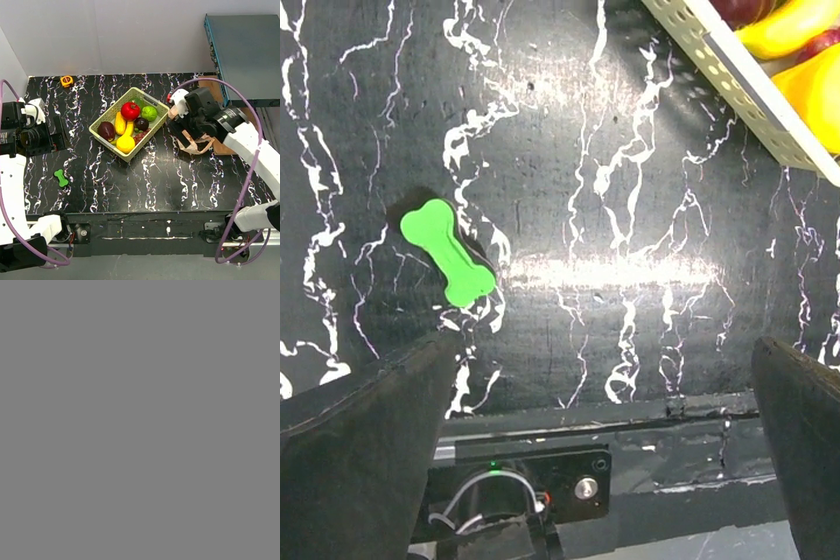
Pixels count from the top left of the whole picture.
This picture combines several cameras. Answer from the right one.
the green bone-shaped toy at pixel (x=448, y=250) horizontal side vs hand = Left.
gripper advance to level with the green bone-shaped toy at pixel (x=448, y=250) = 15 cm.
